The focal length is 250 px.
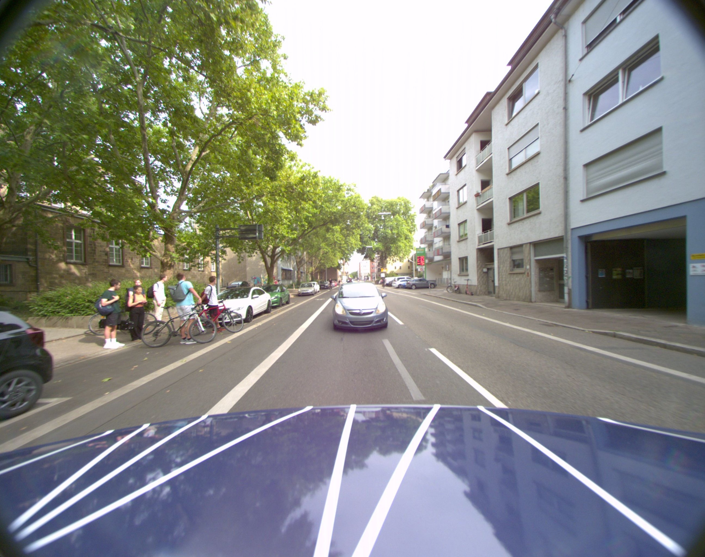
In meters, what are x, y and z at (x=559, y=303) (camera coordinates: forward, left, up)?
(12.55, -10.39, -1.13)

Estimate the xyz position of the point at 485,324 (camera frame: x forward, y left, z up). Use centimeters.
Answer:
(899, -479, -156)

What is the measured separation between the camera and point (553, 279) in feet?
41.1

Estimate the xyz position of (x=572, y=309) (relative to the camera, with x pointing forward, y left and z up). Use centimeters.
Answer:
(1029, -909, -116)

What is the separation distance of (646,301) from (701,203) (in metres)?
5.14

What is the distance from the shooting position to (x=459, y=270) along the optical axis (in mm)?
21166

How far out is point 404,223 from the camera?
69825 mm

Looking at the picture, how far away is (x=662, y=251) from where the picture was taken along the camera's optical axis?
10223 millimetres

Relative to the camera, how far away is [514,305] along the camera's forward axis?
1312 centimetres

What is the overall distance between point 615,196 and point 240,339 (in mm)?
13377

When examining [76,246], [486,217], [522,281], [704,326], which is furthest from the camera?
[76,246]

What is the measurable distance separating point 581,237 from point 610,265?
170 cm

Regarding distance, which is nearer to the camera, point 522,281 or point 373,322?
point 373,322

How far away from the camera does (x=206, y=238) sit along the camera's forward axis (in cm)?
2515

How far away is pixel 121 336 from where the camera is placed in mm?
6671

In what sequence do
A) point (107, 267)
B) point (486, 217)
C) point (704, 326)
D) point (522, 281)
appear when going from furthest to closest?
point (107, 267), point (486, 217), point (522, 281), point (704, 326)

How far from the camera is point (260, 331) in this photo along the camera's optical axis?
28.2 feet

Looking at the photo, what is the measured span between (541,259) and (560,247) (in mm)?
1269

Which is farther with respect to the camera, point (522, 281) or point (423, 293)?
point (423, 293)

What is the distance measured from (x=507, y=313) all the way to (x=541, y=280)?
10.1 feet

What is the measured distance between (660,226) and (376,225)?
231ft

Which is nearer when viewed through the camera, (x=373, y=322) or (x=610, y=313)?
(x=373, y=322)

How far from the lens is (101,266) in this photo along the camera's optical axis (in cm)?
2348
